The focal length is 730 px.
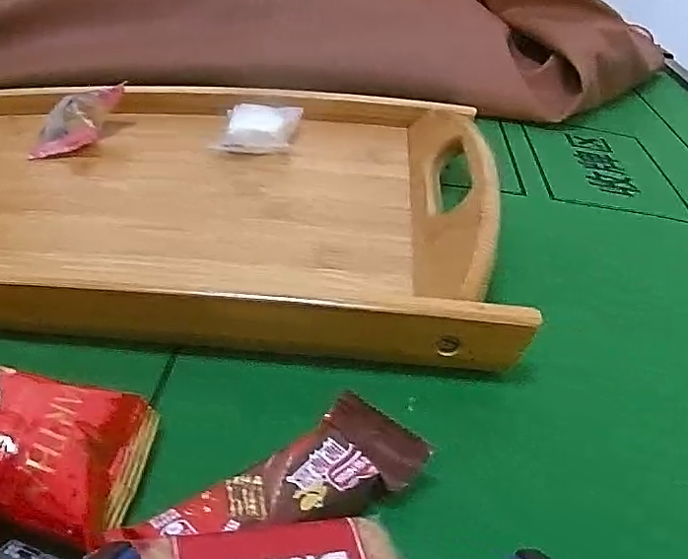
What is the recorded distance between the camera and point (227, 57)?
0.529 metres

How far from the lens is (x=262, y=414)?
238mm

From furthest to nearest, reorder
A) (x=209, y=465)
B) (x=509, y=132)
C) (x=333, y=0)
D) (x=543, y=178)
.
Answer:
(x=333, y=0) → (x=509, y=132) → (x=543, y=178) → (x=209, y=465)

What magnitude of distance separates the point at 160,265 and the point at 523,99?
332 millimetres

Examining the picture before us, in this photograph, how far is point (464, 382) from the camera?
0.260 m

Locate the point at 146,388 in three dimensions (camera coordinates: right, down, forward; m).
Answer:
(-0.068, 0.037, 0.246)

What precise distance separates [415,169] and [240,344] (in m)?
0.175

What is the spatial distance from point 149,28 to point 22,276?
1.210ft

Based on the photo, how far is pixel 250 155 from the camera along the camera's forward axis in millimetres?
407

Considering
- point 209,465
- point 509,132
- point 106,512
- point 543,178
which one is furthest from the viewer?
point 509,132

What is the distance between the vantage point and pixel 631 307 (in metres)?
0.316

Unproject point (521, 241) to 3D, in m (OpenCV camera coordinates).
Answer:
(0.089, -0.020, 0.362)

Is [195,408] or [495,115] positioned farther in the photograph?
[495,115]

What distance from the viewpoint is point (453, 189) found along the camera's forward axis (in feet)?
1.346

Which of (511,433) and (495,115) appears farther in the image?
(495,115)

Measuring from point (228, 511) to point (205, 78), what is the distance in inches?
16.22

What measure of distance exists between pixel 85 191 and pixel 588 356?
0.253m

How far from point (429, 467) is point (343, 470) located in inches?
1.39

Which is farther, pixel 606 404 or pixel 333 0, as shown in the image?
pixel 333 0

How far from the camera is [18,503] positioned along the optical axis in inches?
6.71

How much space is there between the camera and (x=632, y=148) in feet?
1.691

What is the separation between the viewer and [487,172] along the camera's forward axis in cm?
32.2

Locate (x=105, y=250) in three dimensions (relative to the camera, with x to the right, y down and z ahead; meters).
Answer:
(-0.103, -0.014, 0.308)
